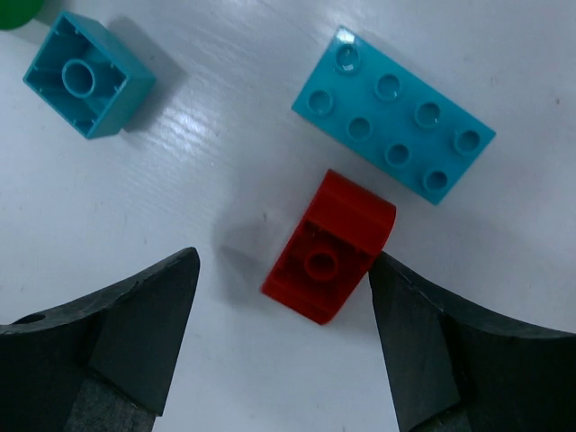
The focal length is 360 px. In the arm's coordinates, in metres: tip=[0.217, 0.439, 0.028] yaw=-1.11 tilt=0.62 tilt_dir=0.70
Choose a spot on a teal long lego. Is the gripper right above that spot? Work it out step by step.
Teal long lego: pixel (394, 113)
Spot straight below the gripper: (282, 258)
Error right in the picture ≈ 0.041 m
Error up in the picture ≈ 0.059 m
Picture right, in the arm's axes = (cos(yaw), sin(yaw)) = (cos(-1.11), sin(-1.11)) = (0.445, -0.896)
Picture up, in the arm's axes = (-sin(yaw), cos(yaw)) = (0.896, 0.445)
Move = error right × picture right + error up × picture up = 0.041 × (0.445, -0.896) + 0.059 × (0.896, 0.445) = (0.071, -0.010) m
Goal = tip + move = (0.217, 0.439) + (0.071, -0.010) = (0.288, 0.429) m
Length of the move = √(0.071² + (-0.010)²) = 0.072 m
Lined up (within 0.02 m)? 0.072 ≥ 0.02, so no
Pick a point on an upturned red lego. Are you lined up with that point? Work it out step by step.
Upturned red lego: pixel (330, 248)
Spot straight below the gripper: (282, 258)
Error right in the picture ≈ 0.021 m
Error up in the picture ≈ 0.008 m
Picture right, in the arm's axes = (cos(yaw), sin(yaw)) = (cos(-1.11), sin(-1.11)) = (0.445, -0.896)
Picture up, in the arm's axes = (-sin(yaw), cos(yaw)) = (0.896, 0.445)
Move = error right × picture right + error up × picture up = 0.021 × (0.445, -0.896) + 0.008 × (0.896, 0.445) = (0.017, -0.015) m
Goal = tip + move = (0.217, 0.439) + (0.017, -0.015) = (0.234, 0.424) m
Length of the move = √(0.017² + (-0.015)²) = 0.023 m
Lined up (within 0.02 m)? 0.023 ≥ 0.02, so no
